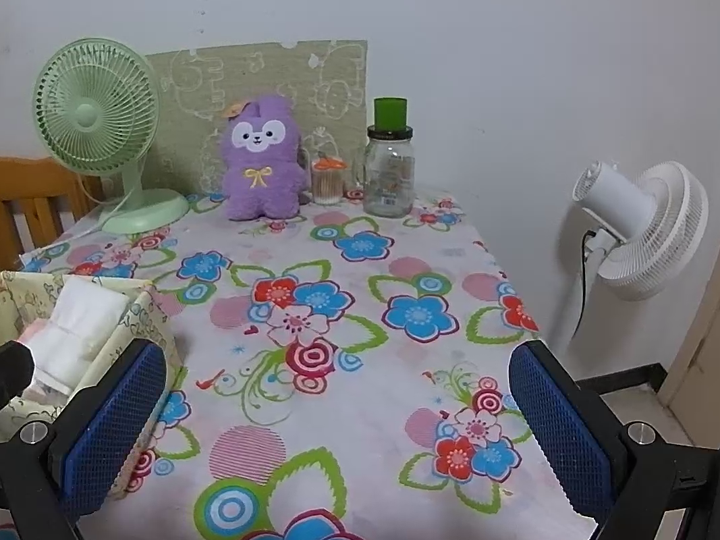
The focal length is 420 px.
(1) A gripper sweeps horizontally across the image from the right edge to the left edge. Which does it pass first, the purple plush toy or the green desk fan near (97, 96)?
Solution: The purple plush toy
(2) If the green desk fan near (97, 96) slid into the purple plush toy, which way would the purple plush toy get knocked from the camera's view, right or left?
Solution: Right
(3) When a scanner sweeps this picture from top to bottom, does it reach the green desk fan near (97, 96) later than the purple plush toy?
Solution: No
